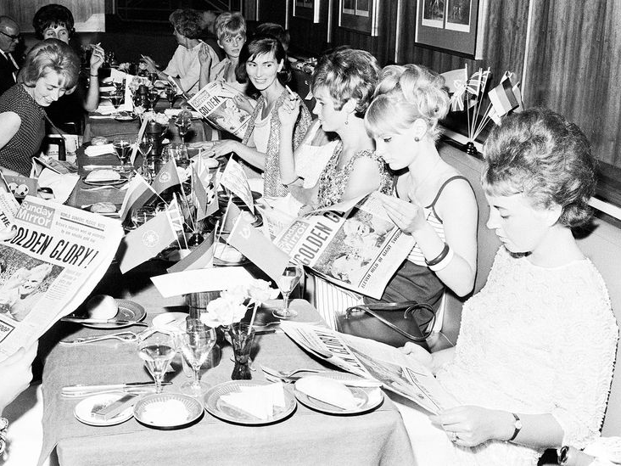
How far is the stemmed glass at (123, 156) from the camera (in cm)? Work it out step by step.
Edges: (120, 139), (130, 169)
Actual size ≈ 17.3 cm
Size in pixels = √((130 − 120)² + (169 − 139)²) = 32 px
Focal length ≈ 700 px
Depth = focal length × actual size ÷ size in pixels = 700 × 17.3 ÷ 32 = 378.4 cm
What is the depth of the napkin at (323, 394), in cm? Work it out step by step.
Edges: (296, 380), (359, 405)
Actual size ≈ 14.9 cm
Size in pixels = √((359 − 296)² + (405 − 380)²) = 68 px
Depth = focal length × actual size ÷ size in pixels = 700 × 14.9 ÷ 68 = 153.4 cm
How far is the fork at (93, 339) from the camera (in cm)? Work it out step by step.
Edges: (60, 342), (138, 338)
Actual size ≈ 20.1 cm
Size in pixels = √((138 − 60)² + (342 − 338)²) = 78 px
Depth = focal length × actual size ÷ size in pixels = 700 × 20.1 ÷ 78 = 180.4 cm
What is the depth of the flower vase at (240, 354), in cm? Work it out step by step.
Edges: (240, 322), (240, 380)
Actual size ≈ 13.2 cm
Size in pixels = 380 − 322 = 58 px
Depth = focal length × actual size ÷ size in pixels = 700 × 13.2 ÷ 58 = 159.3 cm
